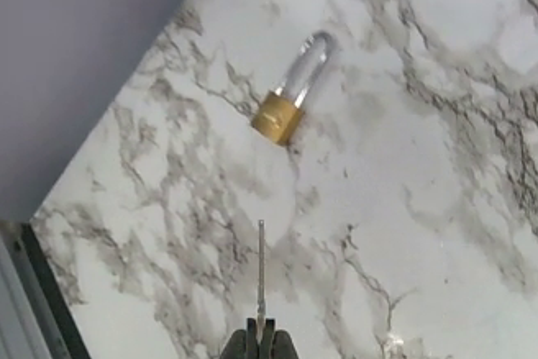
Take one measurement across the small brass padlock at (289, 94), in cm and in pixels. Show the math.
Physical size ~ 7.5 cm
Opposite edges: (267, 136), (324, 33)
Size in the image = sqrt((324 - 267)**2 + (136 - 33)**2) = 118 px
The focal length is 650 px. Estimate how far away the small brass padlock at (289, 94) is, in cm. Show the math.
Depth = focal length * physical size / size in the image = 650 * 7.5 / 118 = 41.3 cm
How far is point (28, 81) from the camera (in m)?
0.512
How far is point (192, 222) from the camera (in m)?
0.446
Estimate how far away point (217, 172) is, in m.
0.439
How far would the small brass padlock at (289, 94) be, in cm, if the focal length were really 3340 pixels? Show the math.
Depth = focal length * physical size / size in the image = 3340 * 7.5 / 118 = 212.3 cm
